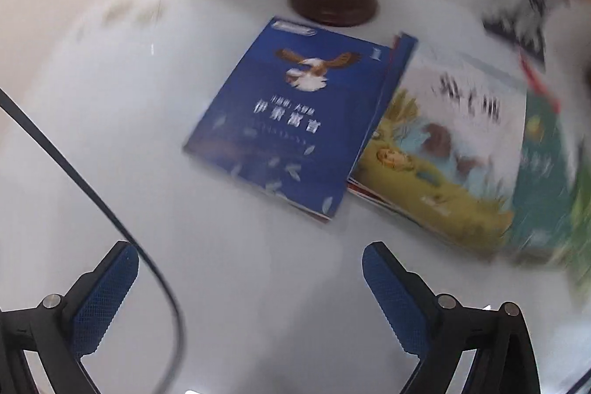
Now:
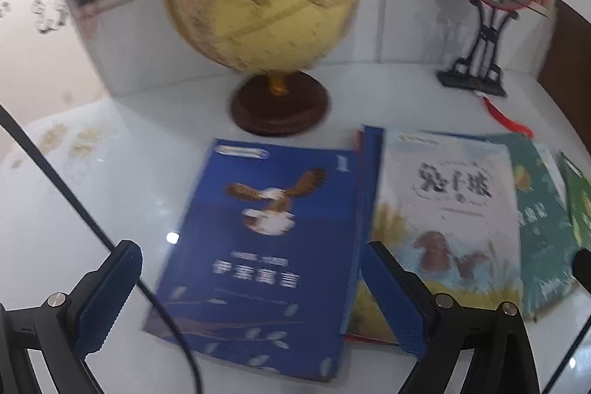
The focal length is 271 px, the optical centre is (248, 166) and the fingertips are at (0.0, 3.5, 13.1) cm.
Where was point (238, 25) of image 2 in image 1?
out of view
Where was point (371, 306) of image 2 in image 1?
[375, 162]
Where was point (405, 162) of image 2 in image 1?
[430, 68]
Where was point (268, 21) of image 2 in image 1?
out of view
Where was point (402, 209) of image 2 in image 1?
[418, 99]
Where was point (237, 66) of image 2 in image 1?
out of view
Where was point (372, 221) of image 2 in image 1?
[391, 99]
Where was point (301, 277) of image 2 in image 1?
[322, 126]
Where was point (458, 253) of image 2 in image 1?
[458, 151]
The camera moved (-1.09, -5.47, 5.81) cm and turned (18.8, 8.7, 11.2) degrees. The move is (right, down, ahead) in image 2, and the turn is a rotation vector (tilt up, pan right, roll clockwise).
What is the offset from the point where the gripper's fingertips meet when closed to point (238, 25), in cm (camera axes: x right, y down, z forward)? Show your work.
Match in image 1: out of view, so can't triangulate
Depth ≈ 19.4 cm
Right of the camera ≈ -0.8 cm
Down from the camera ≈ -11.2 cm
From the fingertips = (right, down, depth) - fingertips = (-0.8, -11.2, 19.4) - (0.0, 3.5, 13.1) = (-0.8, -14.7, 6.3) cm
Would the fingertips close on that exact spot? no
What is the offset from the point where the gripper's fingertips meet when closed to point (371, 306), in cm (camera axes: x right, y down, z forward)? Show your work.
Match in image 1: (375, 162)
Lens distortion: too large to triangulate
Depth ≈ 17.0 cm
Right of the camera ≈ 9.4 cm
Down from the camera ≈ 10.6 cm
From the fingertips = (right, down, depth) - fingertips = (9.4, 10.6, 17.0) - (0.0, 3.5, 13.1) = (9.4, 7.1, 3.9) cm
Would the fingertips close on that exact spot? no
